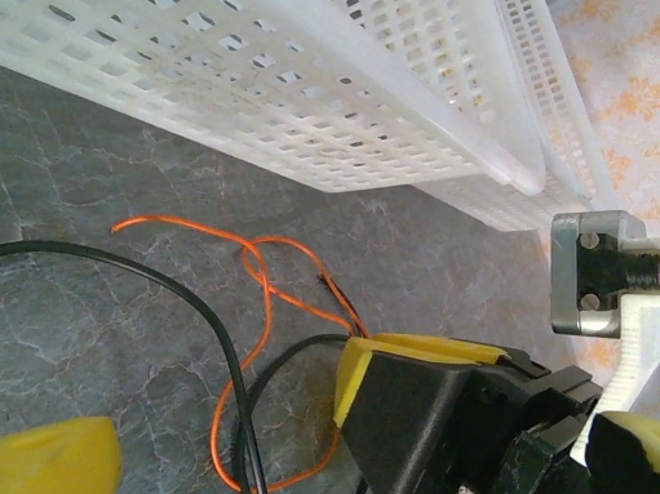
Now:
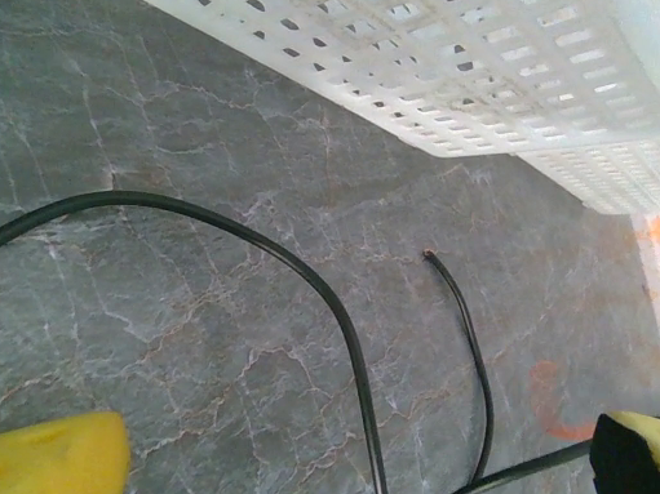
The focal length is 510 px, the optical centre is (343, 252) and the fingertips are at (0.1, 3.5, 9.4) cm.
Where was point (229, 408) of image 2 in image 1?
[131, 415]
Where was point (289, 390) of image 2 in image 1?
[188, 399]
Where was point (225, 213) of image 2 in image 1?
[123, 253]
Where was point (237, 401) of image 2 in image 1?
[138, 410]
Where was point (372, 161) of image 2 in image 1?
[266, 200]
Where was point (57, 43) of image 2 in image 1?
out of view
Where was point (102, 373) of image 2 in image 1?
[15, 391]
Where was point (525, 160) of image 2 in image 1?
[420, 189]
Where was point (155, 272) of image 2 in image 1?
[62, 306]
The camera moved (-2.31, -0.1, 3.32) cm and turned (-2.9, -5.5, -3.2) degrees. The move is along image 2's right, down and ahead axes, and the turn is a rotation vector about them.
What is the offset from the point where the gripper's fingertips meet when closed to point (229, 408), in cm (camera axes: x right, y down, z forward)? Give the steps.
Match in image 1: (131, 415)
Lens distortion: small
Corrected for the turn = (131, 415) rotated by (2.9, 5.5, 3.2) degrees = (181, 372)
Shift in x = 181 - 229 = -48 px
Pixels from centre = 181 - 343 = -162 px
Depth = (focal length * move right - pixels from centre * move ahead) / shift = (510 * (-2.31) - (-162) * 3.32) / (-48) = (-1178.1 - (-537.84)) / (-48) = -640.26 / (-48) = 13.3 cm
Right of the camera = (x - centre x) * depth / focal length = (229 - 343) * 13.3 / 510 = -3.0 cm
Down from the camera = (y - centre y) * depth / focal length = (408 - 252) * 13.3 / 510 = 4.1 cm
From the fingertips = (right, down, depth) - fingertips = (-3.0, 4.1, 13.3) - (0.1, 3.5, 9.4) = (-3.1, 0.6, 3.9) cm
Is that point where the fingertips would close? no
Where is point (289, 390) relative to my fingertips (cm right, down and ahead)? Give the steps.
Match in image 1: (188, 399)
Lens distortion: small
Corrected for the turn = (188, 399) rotated by (2.9, 5.5, 3.2) degrees = (235, 361)
Shift in x = 235 - 289 = -54 px
Pixels from centre = 235 - 343 = -108 px
Depth = (focal length * move right - pixels from centre * move ahead) / shift = (510 * (-2.31) - (-108) * 3.32) / (-54) = (-1178.1 - (-358.56)) / (-54) = -819.54 / (-54) = 15.2 cm
Right of the camera = (x - centre x) * depth / focal length = (289 - 343) * 15.2 / 510 = -1.6 cm
Down from the camera = (y - centre y) * depth / focal length = (390 - 252) * 15.2 / 510 = 4.1 cm
From the fingertips = (right, down, depth) - fingertips = (-1.6, 4.1, 15.2) - (0.1, 3.5, 9.4) = (-1.7, 0.6, 5.8) cm
Is that point where the fingertips would close? no
